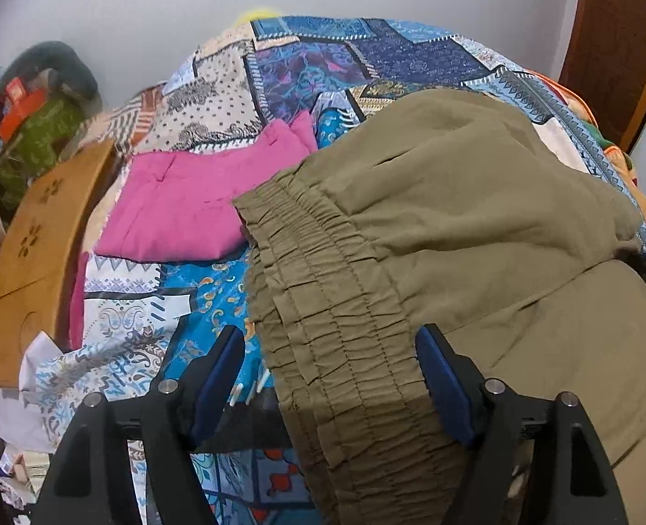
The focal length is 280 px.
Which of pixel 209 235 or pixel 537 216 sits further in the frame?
pixel 209 235

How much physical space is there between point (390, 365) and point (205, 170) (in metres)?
0.295

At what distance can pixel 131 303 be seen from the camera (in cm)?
21.1

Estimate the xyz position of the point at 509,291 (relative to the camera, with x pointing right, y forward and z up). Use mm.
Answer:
(86, 110, -14)

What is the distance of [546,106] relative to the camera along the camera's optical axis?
0.945 feet

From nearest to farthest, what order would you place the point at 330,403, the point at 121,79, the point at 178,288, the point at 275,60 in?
the point at 330,403 → the point at 178,288 → the point at 275,60 → the point at 121,79

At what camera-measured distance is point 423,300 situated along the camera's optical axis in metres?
0.115

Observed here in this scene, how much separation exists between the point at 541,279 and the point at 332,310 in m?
0.106

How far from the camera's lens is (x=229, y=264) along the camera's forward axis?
244 mm

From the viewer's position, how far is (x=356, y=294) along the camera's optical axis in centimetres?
12.0

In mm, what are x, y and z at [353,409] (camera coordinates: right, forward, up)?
(11, 92, -53)

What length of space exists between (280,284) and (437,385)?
0.267 feet

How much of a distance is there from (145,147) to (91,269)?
9.34 inches

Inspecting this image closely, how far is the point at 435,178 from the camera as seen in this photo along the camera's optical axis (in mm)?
141

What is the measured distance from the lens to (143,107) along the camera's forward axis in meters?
0.581

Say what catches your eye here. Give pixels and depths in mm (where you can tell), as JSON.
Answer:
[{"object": "wooden door", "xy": [617, 51]}, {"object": "folded pink garment", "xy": [179, 208], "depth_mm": 261}, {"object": "patterned bedspread", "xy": [326, 51], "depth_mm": 406}, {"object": "wooden board", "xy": [37, 255]}]

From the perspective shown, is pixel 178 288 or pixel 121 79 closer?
pixel 178 288

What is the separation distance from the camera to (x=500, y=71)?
326 mm
